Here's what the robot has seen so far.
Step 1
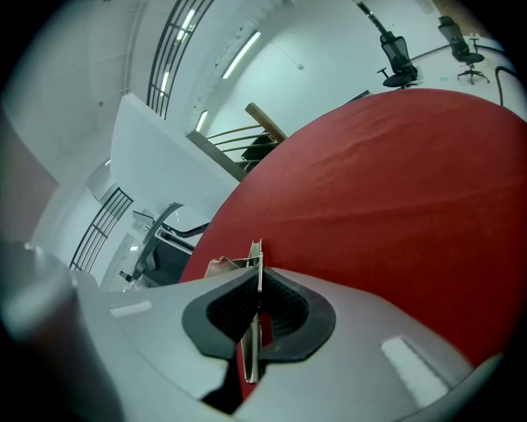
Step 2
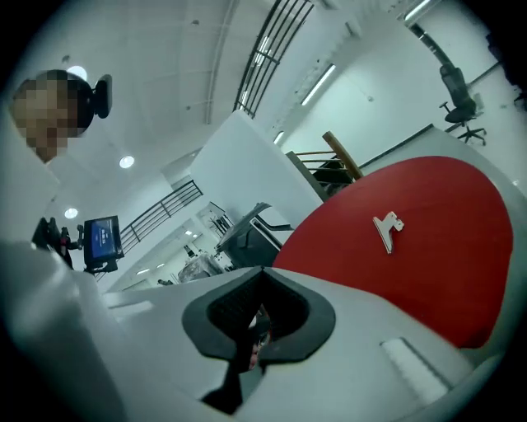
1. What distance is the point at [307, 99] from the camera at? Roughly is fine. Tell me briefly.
Around 92 inches.
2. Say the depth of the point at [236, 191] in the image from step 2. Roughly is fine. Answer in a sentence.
The point at [236, 191] in the image from step 2 sits about 87 inches away.
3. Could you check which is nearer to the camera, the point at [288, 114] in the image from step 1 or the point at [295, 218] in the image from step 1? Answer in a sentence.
I'd say the point at [295, 218] in the image from step 1.
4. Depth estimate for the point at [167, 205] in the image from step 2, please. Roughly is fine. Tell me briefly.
169 inches or so.
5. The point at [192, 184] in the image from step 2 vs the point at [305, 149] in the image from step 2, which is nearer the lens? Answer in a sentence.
I'd say the point at [305, 149] in the image from step 2.
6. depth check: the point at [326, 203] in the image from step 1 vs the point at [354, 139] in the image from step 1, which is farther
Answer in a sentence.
My answer is the point at [354, 139] in the image from step 1.
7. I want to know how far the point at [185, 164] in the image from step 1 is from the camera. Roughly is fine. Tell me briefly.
About 34 inches.
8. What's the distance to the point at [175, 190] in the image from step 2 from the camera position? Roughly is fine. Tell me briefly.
Maybe 178 inches.
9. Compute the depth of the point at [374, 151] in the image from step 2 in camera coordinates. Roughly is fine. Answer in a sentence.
Its depth is about 94 inches.
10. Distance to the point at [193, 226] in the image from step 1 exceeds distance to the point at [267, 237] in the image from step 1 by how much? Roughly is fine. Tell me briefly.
Around 28 inches, I think.
